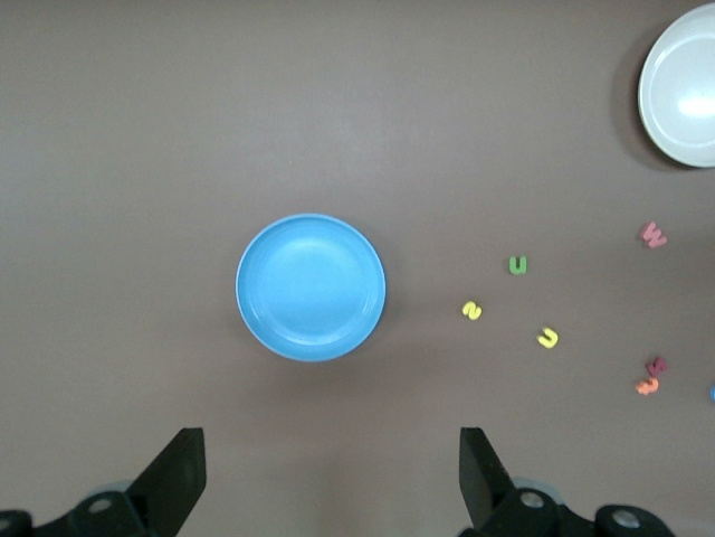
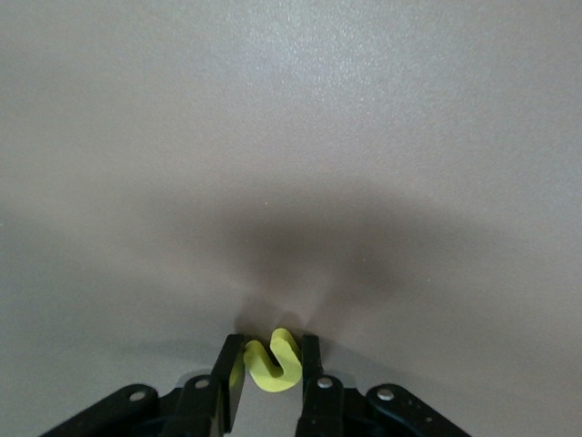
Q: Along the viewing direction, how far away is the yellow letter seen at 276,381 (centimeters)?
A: about 15.3 cm
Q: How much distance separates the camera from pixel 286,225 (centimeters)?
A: about 14.6 cm
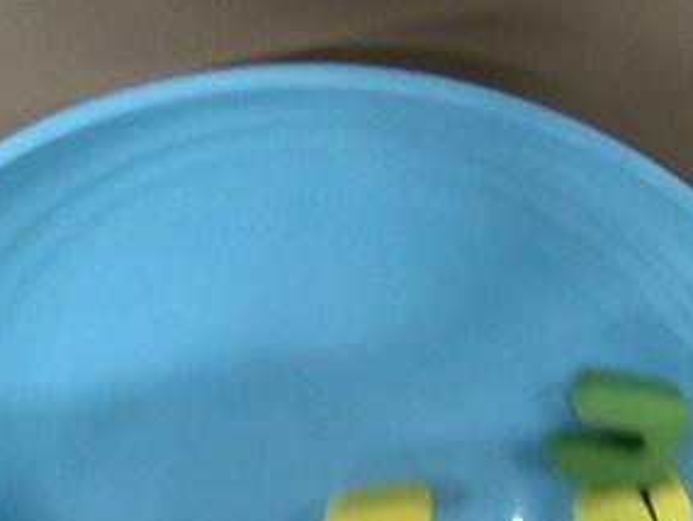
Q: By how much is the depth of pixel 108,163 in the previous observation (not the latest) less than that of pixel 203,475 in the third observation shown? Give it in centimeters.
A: 5.3 cm
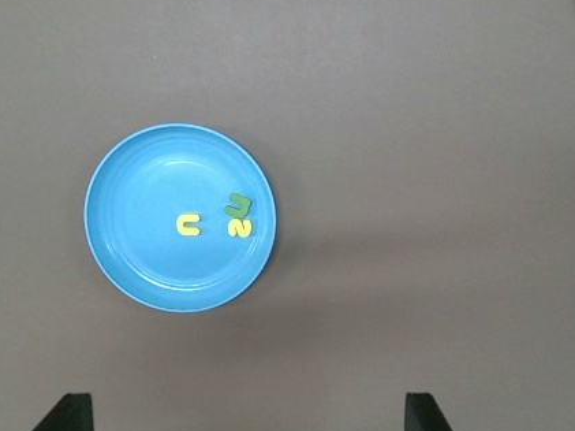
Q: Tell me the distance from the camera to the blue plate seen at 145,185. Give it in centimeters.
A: about 55.8 cm
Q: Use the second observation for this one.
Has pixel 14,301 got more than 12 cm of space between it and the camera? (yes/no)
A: yes
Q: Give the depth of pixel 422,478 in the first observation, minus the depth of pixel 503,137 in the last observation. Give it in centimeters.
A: 9.1 cm
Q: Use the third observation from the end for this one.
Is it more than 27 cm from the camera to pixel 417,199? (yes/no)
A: no
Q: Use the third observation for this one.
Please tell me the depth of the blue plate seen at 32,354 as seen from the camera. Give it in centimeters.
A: about 18.6 cm
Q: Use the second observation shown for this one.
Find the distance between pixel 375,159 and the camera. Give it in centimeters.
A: about 13.8 cm
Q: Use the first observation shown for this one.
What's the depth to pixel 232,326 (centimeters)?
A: about 60.6 cm
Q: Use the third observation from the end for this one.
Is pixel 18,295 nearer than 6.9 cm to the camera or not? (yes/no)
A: no
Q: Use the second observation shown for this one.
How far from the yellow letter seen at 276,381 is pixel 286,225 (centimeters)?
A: about 6.9 cm
